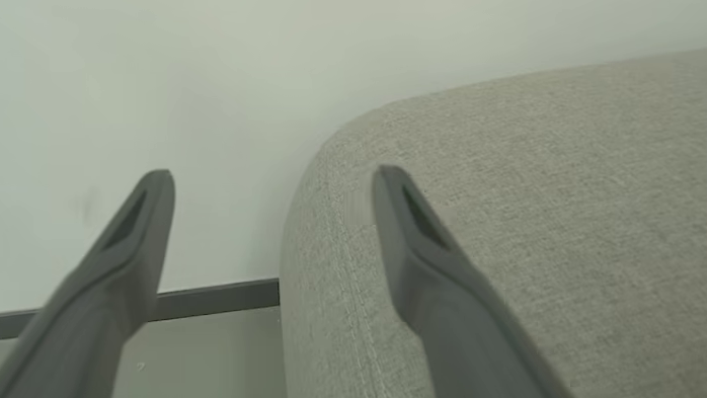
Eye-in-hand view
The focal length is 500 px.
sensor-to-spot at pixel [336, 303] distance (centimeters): 23
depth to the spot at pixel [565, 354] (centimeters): 18
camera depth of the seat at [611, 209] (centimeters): 22
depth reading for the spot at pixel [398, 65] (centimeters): 43
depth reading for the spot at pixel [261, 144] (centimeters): 46
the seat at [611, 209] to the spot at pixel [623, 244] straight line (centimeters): 2
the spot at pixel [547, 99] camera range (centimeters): 29
